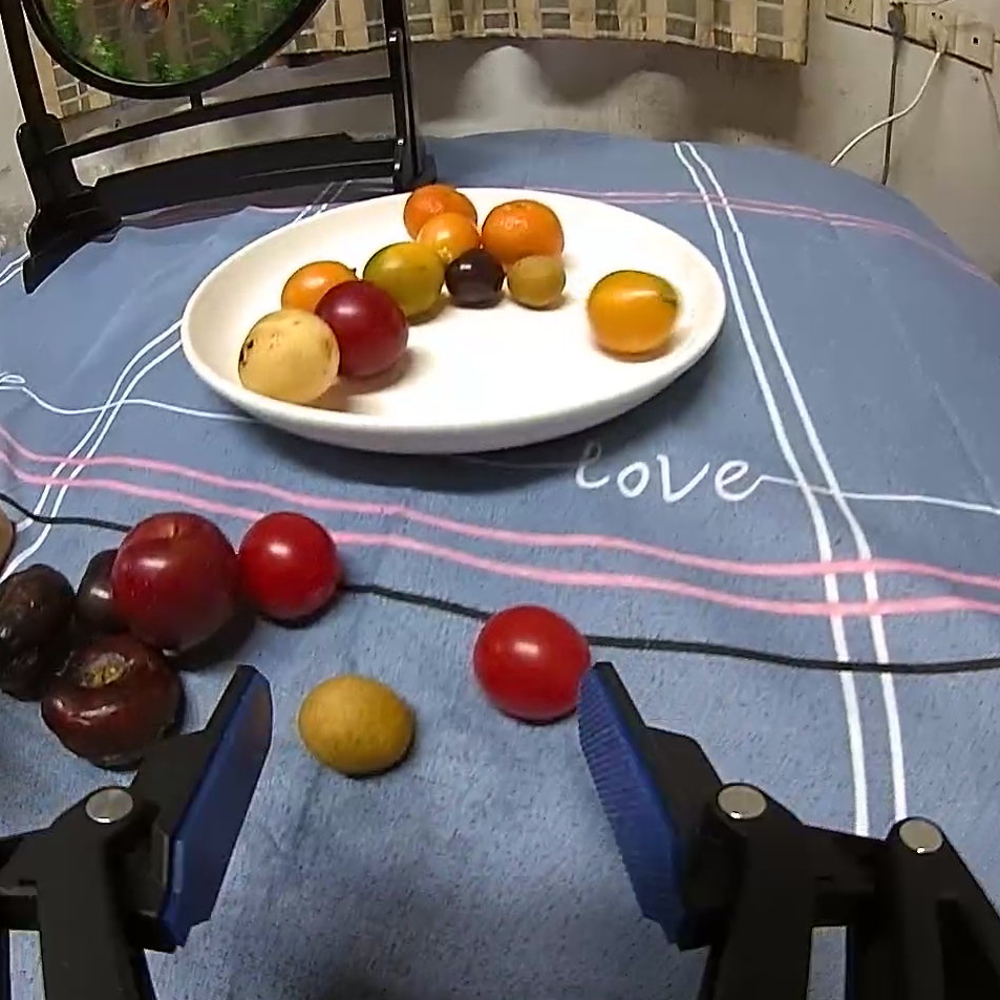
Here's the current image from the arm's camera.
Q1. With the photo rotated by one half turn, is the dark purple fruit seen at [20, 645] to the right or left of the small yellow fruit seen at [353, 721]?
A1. right

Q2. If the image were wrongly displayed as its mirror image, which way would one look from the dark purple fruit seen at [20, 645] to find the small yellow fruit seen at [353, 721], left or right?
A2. left

